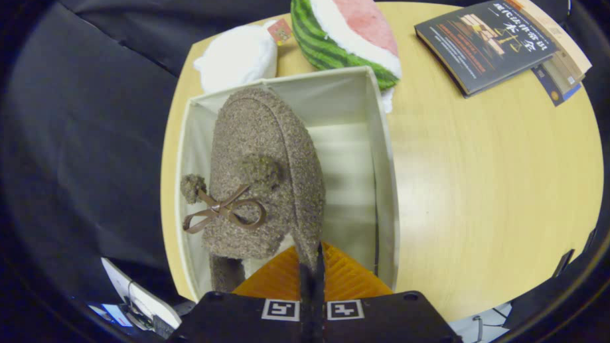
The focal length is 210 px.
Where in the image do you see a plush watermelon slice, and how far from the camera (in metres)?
(345,30), 0.209 metres

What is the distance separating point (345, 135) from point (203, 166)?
0.204 metres

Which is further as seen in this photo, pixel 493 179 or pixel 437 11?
pixel 437 11

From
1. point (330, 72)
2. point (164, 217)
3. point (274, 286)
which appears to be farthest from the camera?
point (164, 217)

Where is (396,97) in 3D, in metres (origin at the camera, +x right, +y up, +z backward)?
(0.150, 0.138, -0.308)

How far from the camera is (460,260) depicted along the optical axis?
242 millimetres

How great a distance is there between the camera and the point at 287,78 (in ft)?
0.570

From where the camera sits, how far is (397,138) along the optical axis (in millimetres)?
301

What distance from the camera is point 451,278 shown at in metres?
0.241

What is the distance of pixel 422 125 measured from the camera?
29.0 centimetres

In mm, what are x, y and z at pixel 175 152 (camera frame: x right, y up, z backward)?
(-296, 40, -422)

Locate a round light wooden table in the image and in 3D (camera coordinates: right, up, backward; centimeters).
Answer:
(484,186), at (27.8, -3.8, -24.5)

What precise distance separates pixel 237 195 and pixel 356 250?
0.226m

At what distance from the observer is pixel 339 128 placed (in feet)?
1.037

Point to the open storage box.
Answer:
[381,173]

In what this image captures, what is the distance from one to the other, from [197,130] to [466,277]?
46.7 cm

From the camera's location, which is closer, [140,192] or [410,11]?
[410,11]

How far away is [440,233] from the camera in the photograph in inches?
10.30

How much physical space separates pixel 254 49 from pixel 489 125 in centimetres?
41.9

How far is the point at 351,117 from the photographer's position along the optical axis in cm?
28.2
